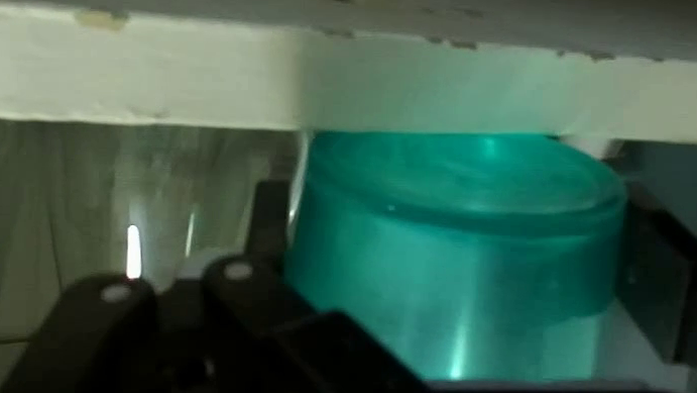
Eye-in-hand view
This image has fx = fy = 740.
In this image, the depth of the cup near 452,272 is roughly 14 cm.
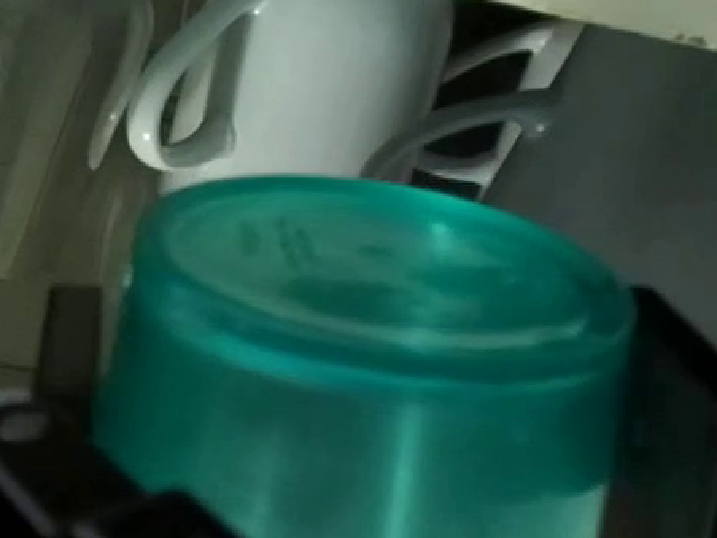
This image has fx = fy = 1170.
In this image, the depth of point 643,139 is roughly 32 cm.
